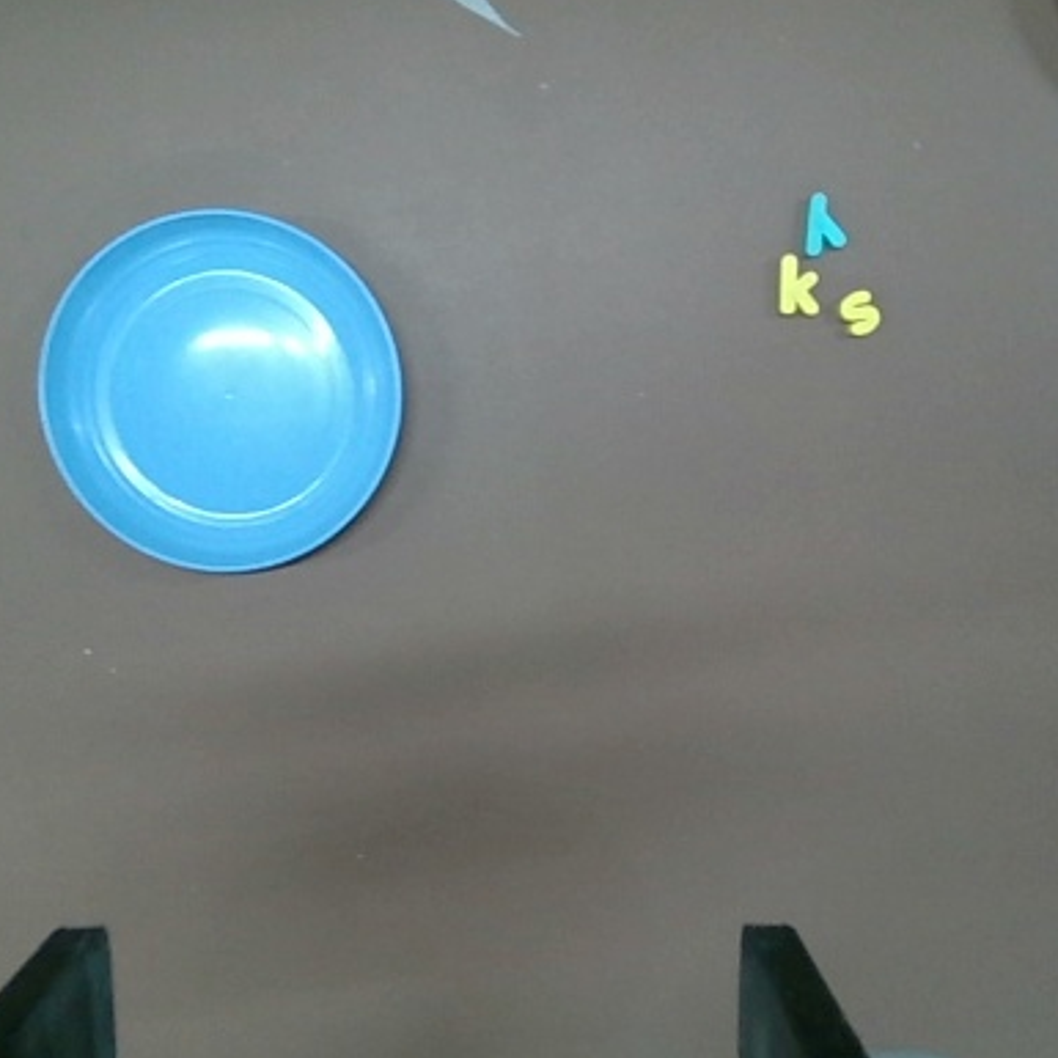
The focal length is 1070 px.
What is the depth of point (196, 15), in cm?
58.1
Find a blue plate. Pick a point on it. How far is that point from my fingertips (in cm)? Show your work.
Where the fingertips would meet: at (430, 947), depth ≈ 16.4 cm
Blue plate: at (218, 375), depth ≈ 59.9 cm
Forward = object depth − fingertip depth = 59.9 − 16.4 = 43.5 cm
Right of the fingertips ≈ -14.7 cm
Down from the fingertips ≈ -15.8 cm
Total distance = √(forward² + right² + down²) = √(43.5² + (-14.7)² + (-15.8)²) = 48.6 cm
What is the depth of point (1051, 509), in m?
0.632
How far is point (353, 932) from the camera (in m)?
0.650
